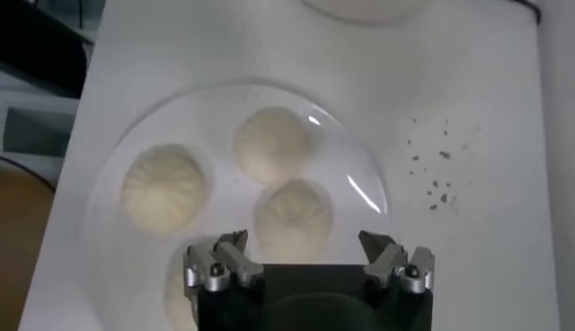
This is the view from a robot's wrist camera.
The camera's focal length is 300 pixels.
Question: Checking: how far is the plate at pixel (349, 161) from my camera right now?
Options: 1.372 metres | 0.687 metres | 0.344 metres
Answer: 0.344 metres

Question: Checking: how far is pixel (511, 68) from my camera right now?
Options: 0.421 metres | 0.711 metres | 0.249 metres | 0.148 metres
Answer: 0.421 metres

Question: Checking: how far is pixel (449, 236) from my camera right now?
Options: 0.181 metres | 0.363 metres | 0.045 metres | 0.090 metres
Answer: 0.363 metres

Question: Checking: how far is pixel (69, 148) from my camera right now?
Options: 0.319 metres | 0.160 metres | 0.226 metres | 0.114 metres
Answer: 0.319 metres

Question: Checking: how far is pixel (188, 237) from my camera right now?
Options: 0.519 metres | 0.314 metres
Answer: 0.314 metres

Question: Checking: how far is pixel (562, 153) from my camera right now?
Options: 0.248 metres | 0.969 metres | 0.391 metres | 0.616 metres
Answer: 0.391 metres

